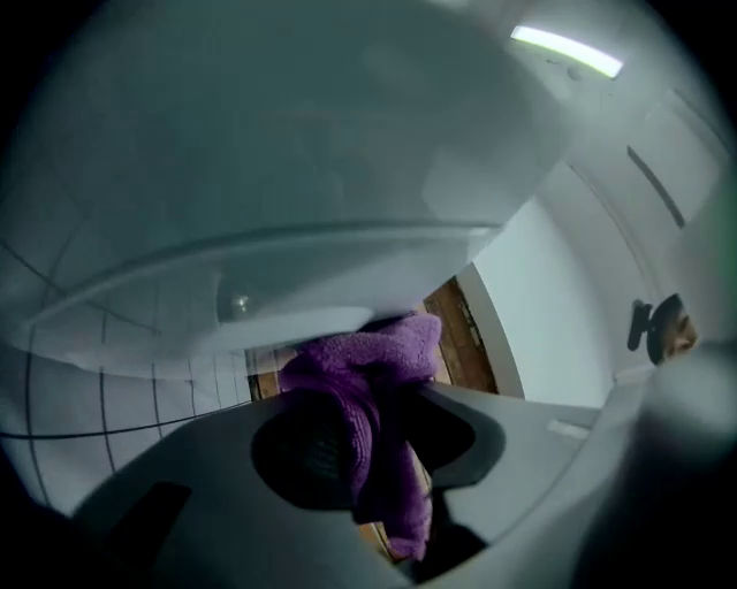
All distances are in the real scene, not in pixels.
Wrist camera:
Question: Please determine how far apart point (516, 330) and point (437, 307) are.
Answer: Approx. 26.9 cm.

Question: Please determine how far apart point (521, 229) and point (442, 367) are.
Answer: Approx. 84.8 cm.

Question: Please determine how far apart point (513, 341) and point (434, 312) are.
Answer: Approx. 26.2 cm.

